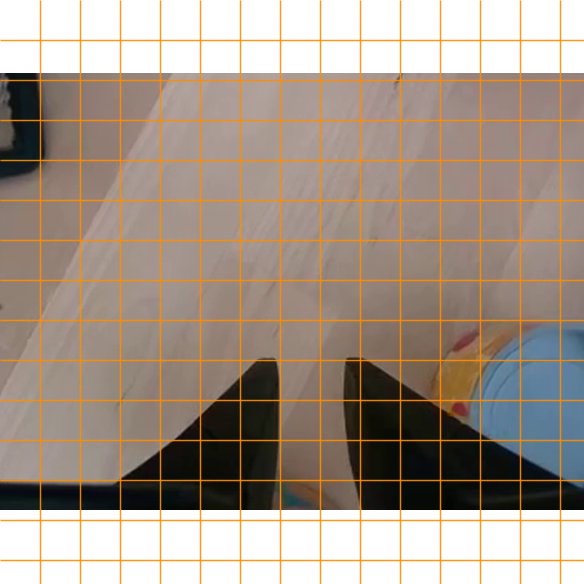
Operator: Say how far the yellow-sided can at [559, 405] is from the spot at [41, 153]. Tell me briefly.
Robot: Approximately 19.2 cm.
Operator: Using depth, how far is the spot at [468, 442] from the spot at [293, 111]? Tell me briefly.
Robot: Straight line: 14.7 cm.
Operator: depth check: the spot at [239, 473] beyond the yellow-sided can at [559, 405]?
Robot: No
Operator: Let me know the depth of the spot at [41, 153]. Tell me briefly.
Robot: Somewhere near 17.5 cm.
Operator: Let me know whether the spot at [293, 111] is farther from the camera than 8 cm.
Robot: Yes
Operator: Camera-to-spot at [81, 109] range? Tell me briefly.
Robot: Somewhere near 18.0 cm.
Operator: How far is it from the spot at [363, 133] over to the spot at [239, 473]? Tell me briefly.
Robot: Roughly 15.6 cm.
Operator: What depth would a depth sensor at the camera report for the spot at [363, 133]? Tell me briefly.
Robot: Maybe 19.0 cm.
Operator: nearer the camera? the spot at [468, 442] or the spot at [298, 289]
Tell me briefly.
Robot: It's the spot at [468, 442].
